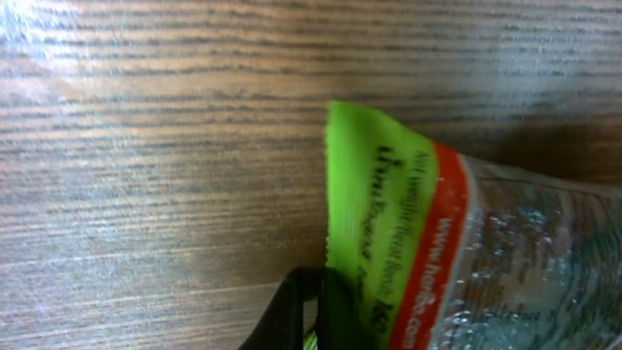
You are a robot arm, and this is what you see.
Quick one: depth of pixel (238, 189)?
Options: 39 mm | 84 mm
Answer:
84 mm
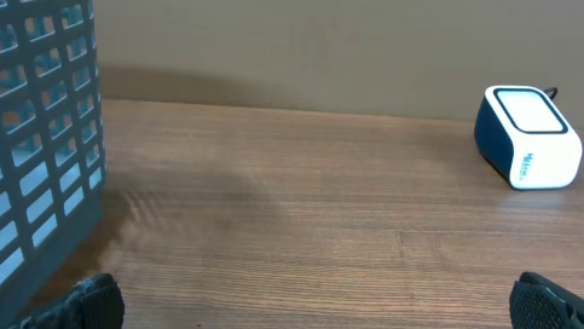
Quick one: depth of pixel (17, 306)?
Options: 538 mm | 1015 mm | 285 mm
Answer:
285 mm
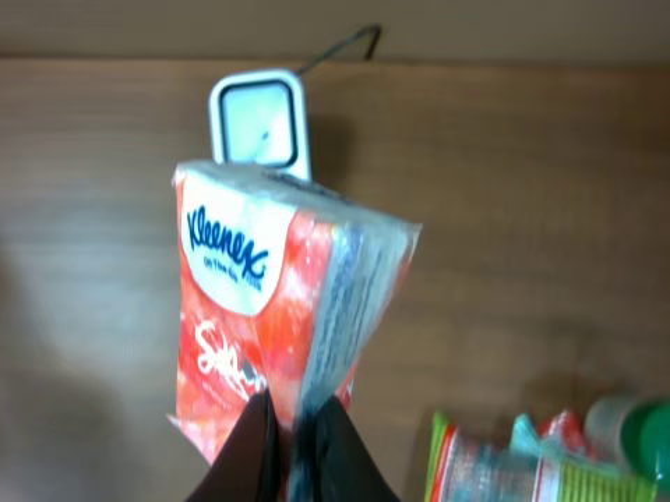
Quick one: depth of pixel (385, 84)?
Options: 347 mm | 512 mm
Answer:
512 mm
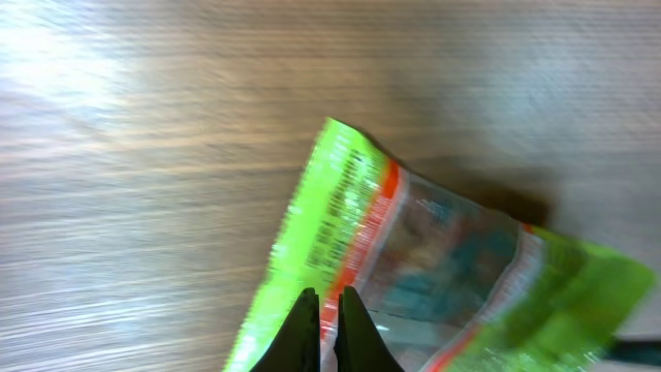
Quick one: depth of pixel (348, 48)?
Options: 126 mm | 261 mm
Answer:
126 mm
